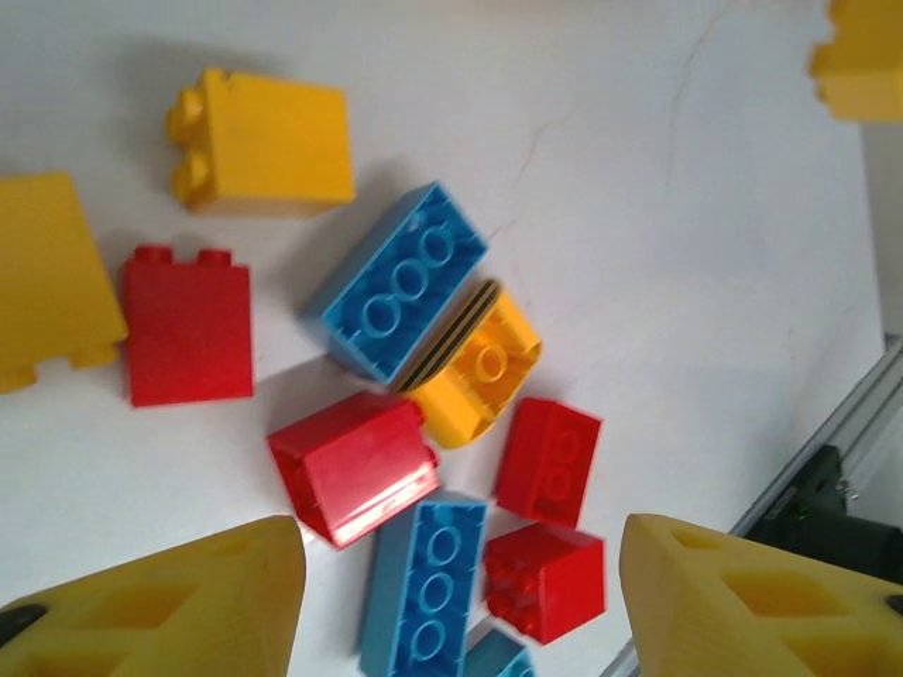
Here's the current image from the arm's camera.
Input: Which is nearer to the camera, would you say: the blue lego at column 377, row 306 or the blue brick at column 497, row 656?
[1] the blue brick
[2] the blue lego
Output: [2] the blue lego
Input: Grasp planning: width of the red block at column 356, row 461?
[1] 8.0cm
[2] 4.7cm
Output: [2] 4.7cm
